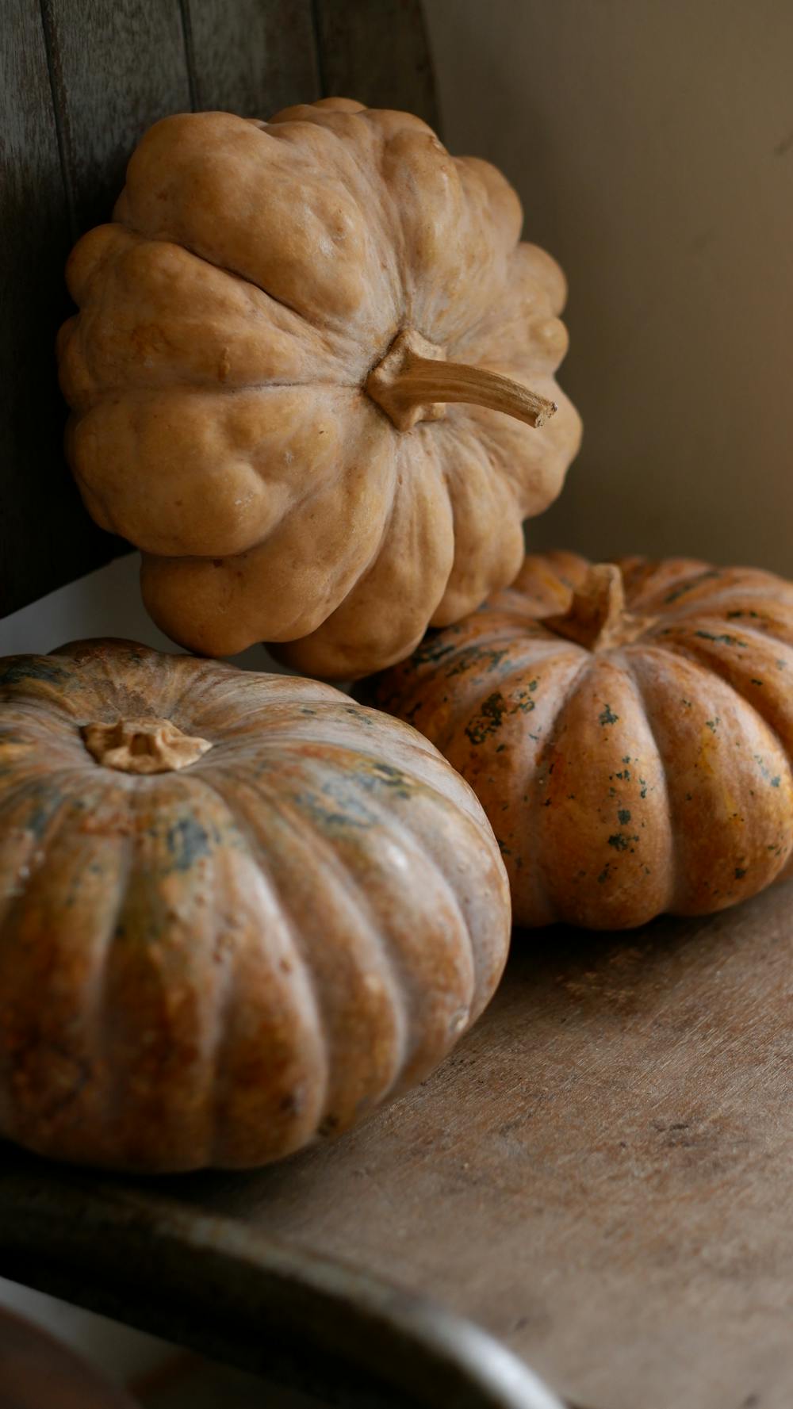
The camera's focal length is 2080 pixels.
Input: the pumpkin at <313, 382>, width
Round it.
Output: It measures about 0.23 metres.
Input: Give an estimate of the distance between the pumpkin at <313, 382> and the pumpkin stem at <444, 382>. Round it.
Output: I'd say 0.06 metres.
